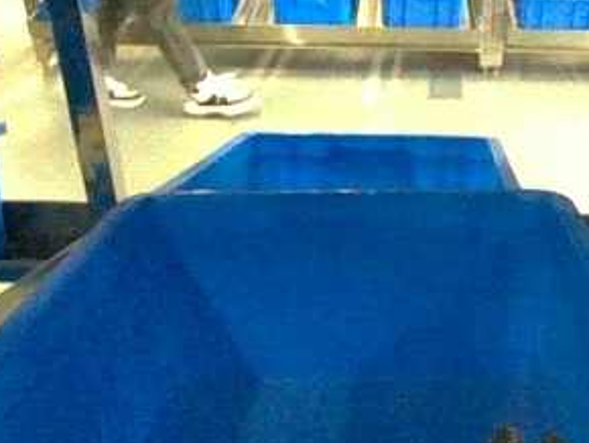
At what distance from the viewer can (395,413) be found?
62.2cm

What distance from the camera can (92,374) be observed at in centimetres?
51.1

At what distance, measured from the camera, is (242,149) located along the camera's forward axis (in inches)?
40.26

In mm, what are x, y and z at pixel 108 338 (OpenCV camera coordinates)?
(-116, 75, 540)

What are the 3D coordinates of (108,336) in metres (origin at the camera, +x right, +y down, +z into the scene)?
(-0.116, 0.074, 0.540)

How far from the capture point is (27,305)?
462 millimetres

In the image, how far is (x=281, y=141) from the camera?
3.493 ft

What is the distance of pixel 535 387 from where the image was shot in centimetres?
61.8

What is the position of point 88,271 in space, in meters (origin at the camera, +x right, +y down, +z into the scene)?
(-0.122, 0.032, 0.520)

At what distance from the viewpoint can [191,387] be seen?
0.664m

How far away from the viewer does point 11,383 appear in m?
0.417

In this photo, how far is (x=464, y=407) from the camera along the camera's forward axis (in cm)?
61.7
